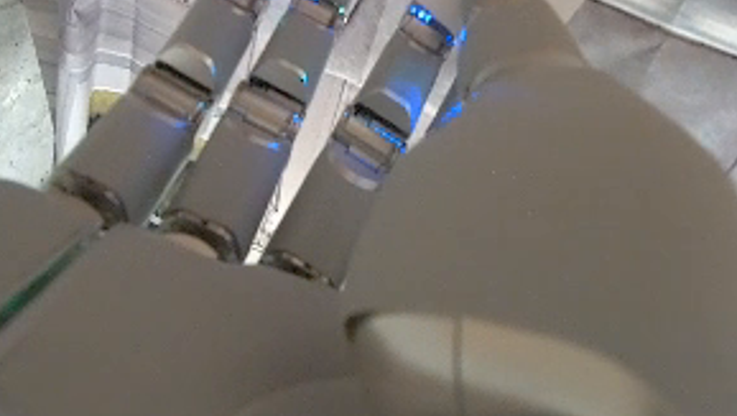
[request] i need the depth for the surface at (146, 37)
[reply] 56.4 centimeters
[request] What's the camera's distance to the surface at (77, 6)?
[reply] 51.9 centimeters
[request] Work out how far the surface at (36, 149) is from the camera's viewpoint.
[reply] 82.3 centimeters
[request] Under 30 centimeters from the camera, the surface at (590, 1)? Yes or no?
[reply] no
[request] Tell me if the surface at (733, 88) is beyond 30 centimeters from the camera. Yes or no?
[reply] yes
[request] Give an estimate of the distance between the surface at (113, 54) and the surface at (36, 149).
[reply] 32.8 centimeters
